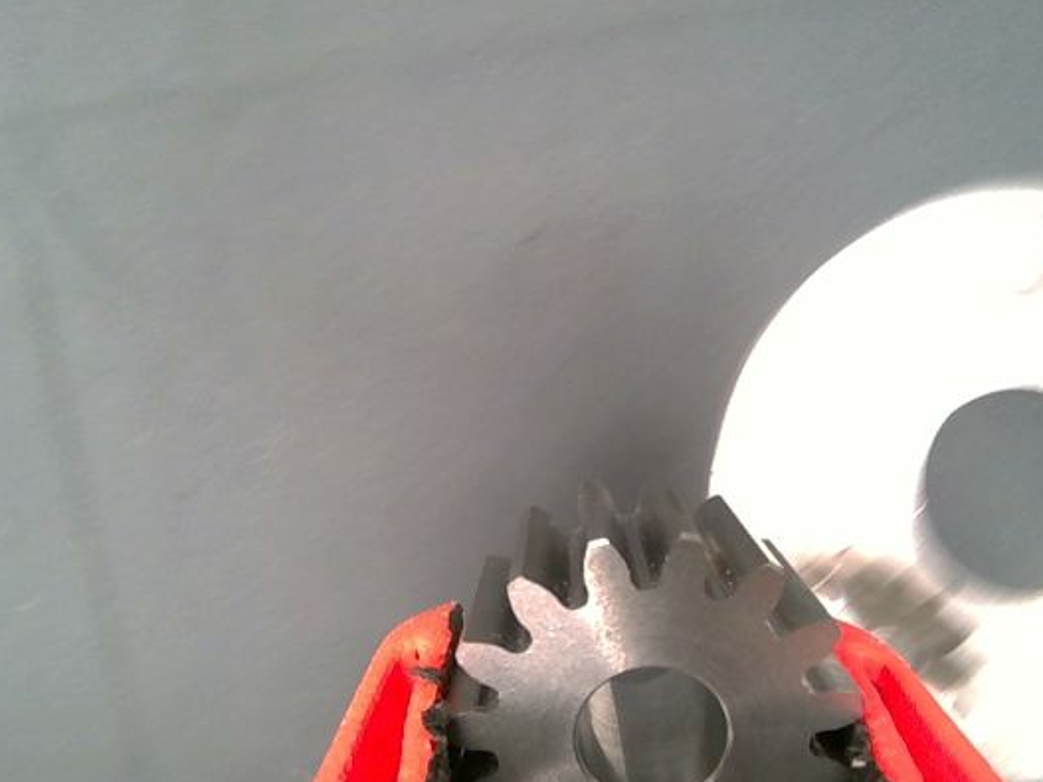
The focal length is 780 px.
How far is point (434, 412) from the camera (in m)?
0.19
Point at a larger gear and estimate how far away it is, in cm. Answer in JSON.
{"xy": [650, 662], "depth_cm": 7.5}
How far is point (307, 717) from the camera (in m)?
0.19
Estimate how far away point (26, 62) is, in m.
0.18
